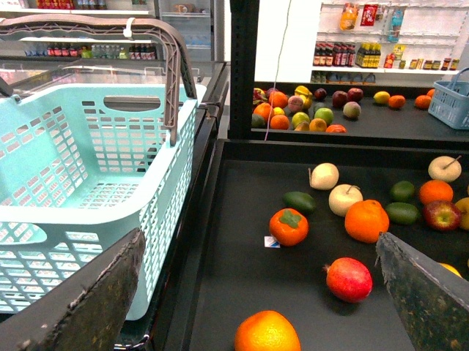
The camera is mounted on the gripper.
How far from the camera would you say the teal basket @ <87, 183> is in inches? -> Around 22 inches.
Teleop here, how wide is the pomegranate @ <349, 278> so I can set the jaws in inches? -> 3 inches or so.
For this image, determine the depth of the pomegranate @ <349, 278>. I need it in inches. -> 20 inches from the camera.
How far into the scene is the orange @ <267, 333>, counting from the camera in inches? -> Close to 17 inches.
